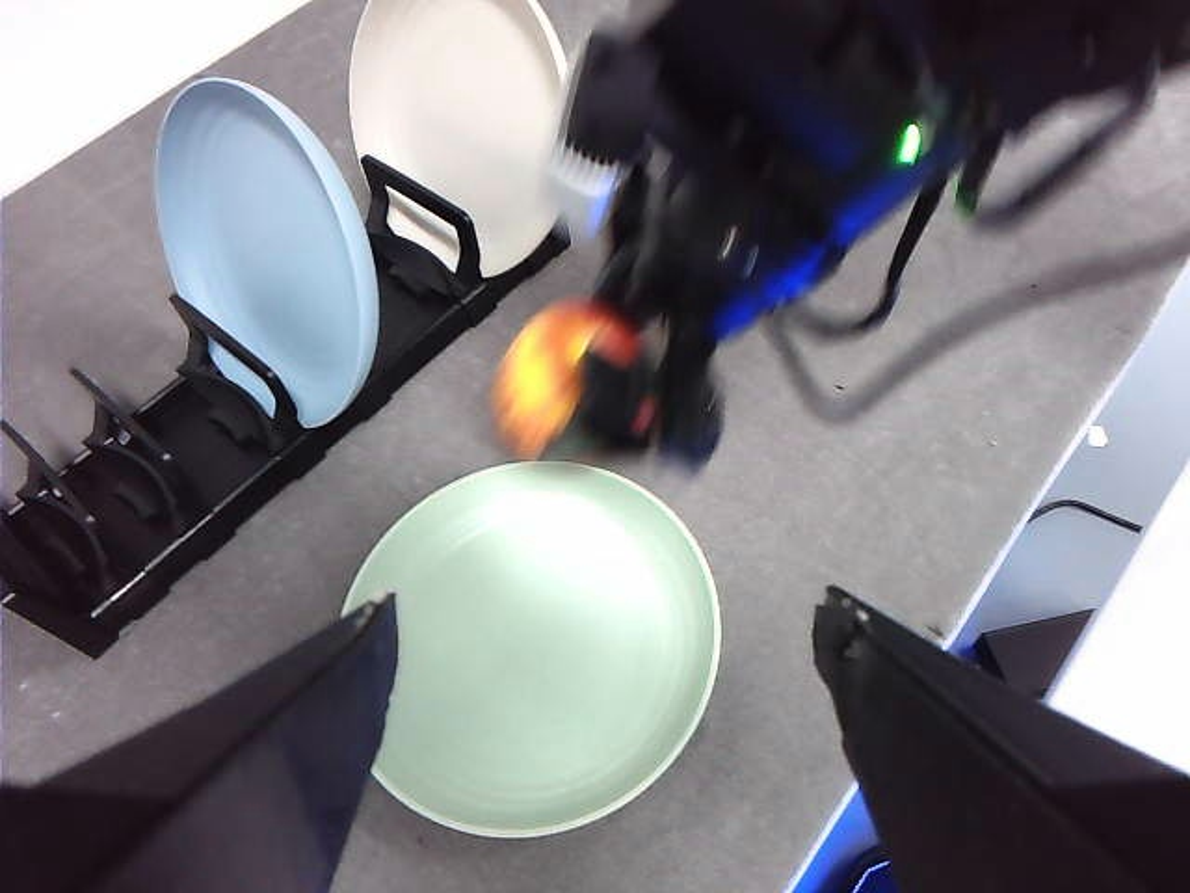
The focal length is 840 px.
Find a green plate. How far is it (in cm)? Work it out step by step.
Position in the image: (538, 644)
Edge pixels: (504, 464), (572, 828)
Size in the image = √((572 - 504)² + (828 - 464)²) = 370 px
Actual size ≈ 19.9 cm
Depth = focal length · actual size / size in the image = 840 · 19.9 / 370 = 45.2 cm
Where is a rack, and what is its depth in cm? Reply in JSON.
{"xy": [205, 464], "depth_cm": 53.4}
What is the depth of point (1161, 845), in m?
0.06
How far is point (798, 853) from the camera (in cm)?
40.0
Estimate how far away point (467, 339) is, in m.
0.59
